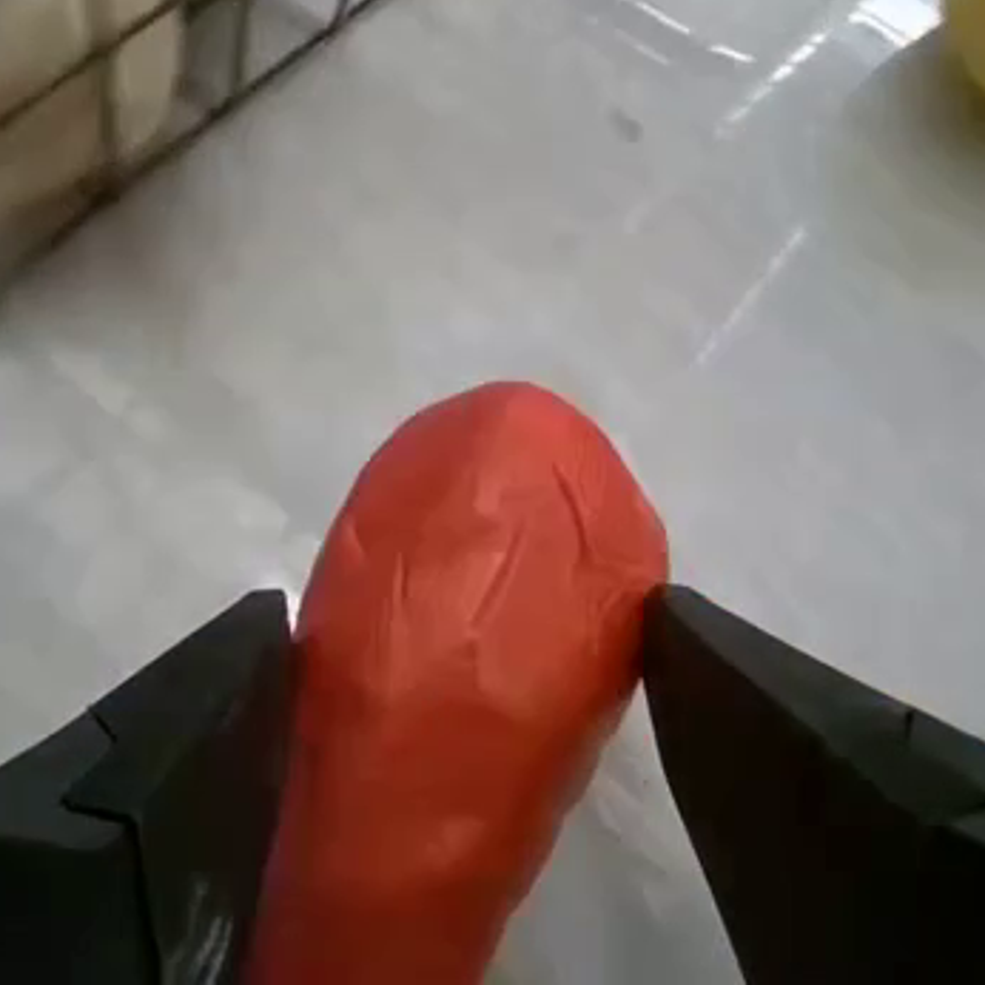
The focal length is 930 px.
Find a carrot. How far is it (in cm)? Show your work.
Position in the image: (471, 644)
Edges: (300, 659), (601, 745)
Apparent span = sqrt((601 - 300)^2 + (745 - 659)^2) = 313 px
Real span ≈ 3.5 cm
Distance from the camera = focal length * real span / apparent span = 930 * 3.5 / 313 = 10.4 cm
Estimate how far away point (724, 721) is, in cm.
8.5
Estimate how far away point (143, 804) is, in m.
0.061
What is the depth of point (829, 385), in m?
0.168
